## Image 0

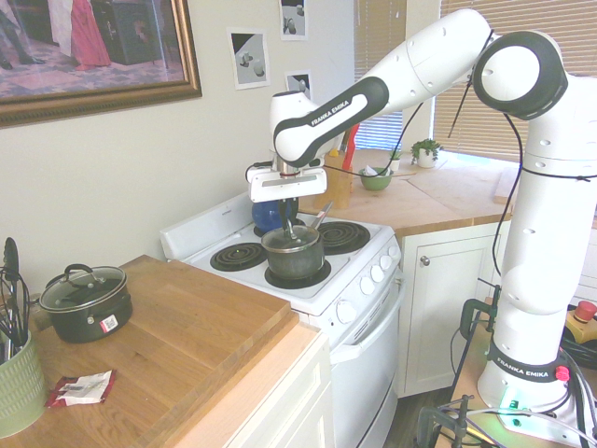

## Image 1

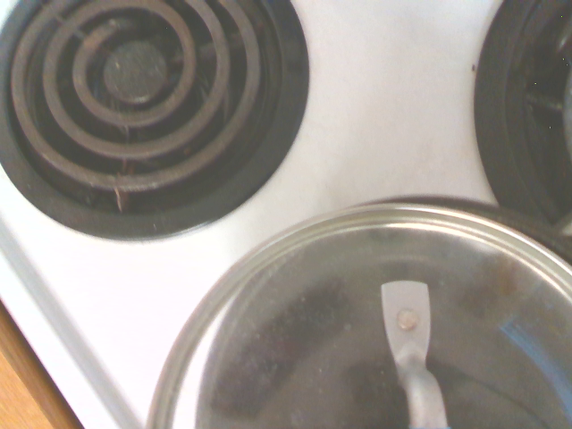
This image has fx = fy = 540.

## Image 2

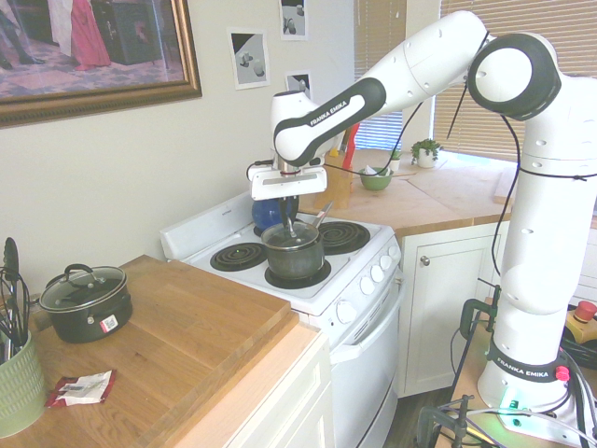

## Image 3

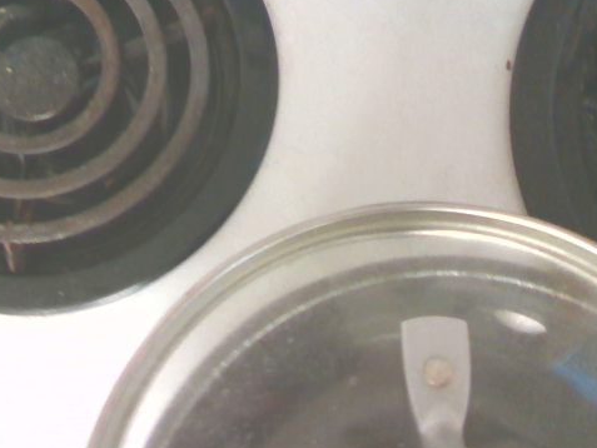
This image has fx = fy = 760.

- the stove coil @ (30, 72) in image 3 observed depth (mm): 294
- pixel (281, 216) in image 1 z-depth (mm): 287
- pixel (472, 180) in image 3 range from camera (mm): 289
